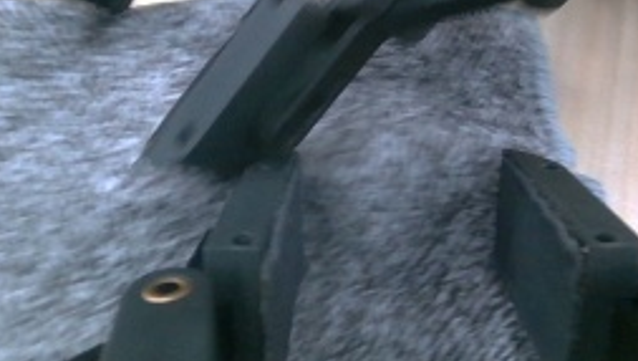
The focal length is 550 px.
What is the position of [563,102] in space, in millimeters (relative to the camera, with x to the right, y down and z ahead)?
(73, -23, 158)

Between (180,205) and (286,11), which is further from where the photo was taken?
(180,205)

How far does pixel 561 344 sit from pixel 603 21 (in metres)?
0.14

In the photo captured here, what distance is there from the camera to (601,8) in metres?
0.17

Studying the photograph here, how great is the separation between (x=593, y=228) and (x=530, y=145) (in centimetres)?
5.7

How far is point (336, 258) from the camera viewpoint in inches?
3.99

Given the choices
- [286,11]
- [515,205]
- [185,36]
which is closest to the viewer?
[286,11]

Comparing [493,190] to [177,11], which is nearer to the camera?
[493,190]

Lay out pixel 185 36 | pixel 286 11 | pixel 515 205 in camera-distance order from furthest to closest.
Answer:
pixel 185 36 → pixel 515 205 → pixel 286 11

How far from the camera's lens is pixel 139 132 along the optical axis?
0.392ft

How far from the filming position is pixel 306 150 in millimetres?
117

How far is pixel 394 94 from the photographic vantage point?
5.09 inches

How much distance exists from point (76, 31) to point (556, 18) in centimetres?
14.2

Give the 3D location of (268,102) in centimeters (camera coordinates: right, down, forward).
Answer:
(-0.7, -1.1, 7.8)

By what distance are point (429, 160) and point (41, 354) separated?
0.262 ft

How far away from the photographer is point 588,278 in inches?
2.70

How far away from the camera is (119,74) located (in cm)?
13.0

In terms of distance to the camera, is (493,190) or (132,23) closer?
(493,190)

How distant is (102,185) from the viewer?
0.11 metres

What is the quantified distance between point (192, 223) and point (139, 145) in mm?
25

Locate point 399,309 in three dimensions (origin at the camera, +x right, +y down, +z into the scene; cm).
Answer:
(1.4, 2.3, 9.7)

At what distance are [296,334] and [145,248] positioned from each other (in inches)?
1.25

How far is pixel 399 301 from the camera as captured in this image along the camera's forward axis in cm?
9.8
